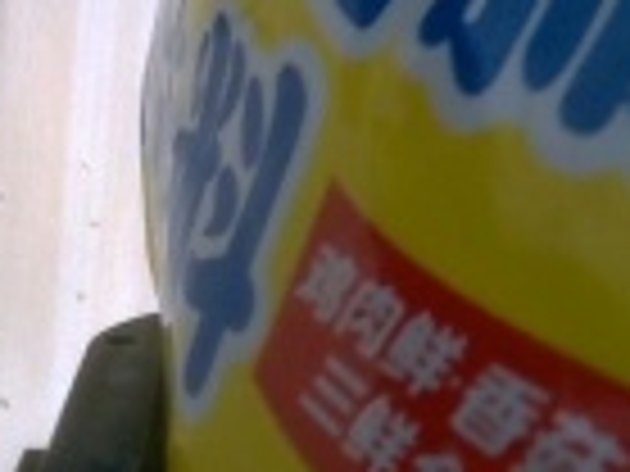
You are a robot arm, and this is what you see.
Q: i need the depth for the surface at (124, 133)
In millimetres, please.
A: 277 mm
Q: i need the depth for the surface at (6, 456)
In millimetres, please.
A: 215 mm
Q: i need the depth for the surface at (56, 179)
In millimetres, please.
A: 246 mm
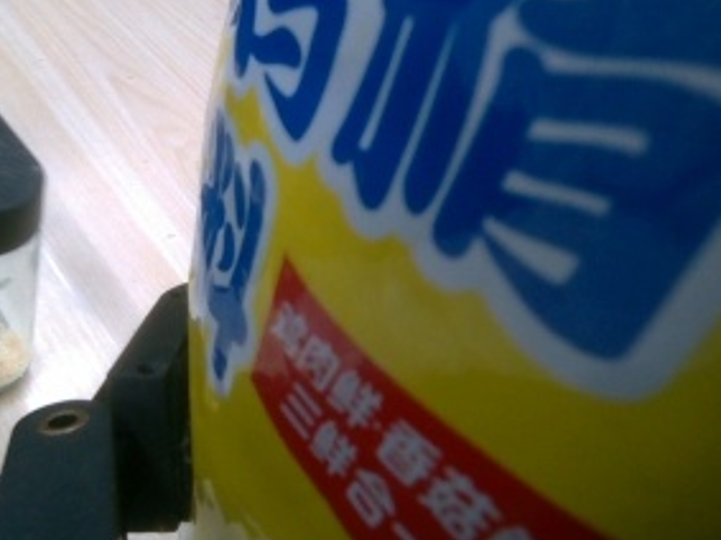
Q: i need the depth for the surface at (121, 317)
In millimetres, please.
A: 216 mm
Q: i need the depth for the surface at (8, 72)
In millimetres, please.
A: 301 mm
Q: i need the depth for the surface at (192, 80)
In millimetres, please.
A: 379 mm
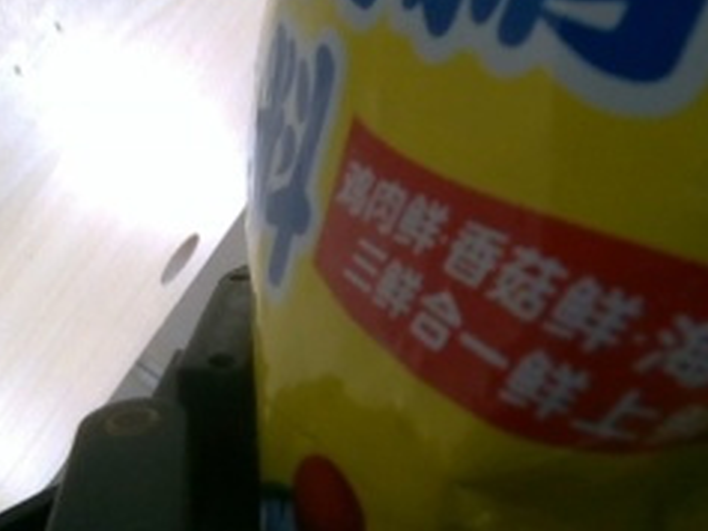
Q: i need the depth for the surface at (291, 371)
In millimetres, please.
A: 71 mm
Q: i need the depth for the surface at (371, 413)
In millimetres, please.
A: 63 mm
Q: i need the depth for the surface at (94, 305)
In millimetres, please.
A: 433 mm
